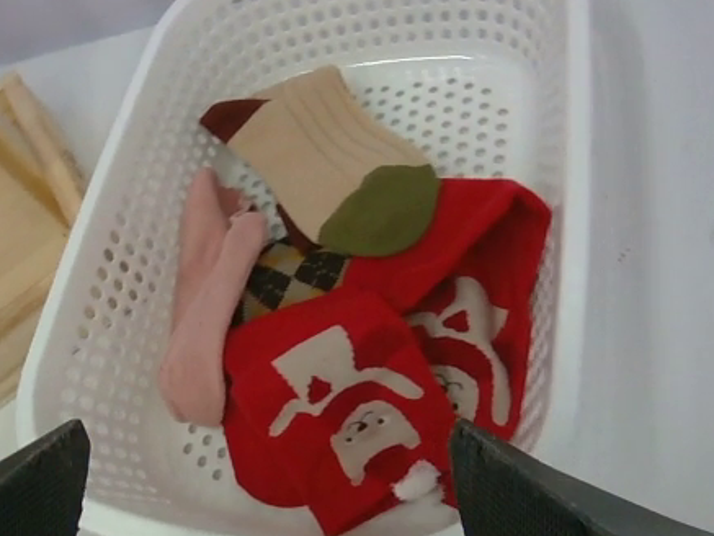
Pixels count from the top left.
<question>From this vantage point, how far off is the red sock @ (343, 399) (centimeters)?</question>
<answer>Around 27.8 centimeters.</answer>
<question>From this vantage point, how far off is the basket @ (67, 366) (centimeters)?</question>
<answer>Around 31.4 centimeters.</answer>
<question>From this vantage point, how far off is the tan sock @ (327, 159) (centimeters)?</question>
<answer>Around 36.7 centimeters.</answer>
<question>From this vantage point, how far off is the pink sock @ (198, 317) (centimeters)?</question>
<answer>Around 32.8 centimeters.</answer>
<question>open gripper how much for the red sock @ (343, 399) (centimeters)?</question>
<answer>Around 10.9 centimeters.</answer>
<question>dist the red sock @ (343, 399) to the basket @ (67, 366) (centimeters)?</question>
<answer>Around 13.8 centimeters.</answer>
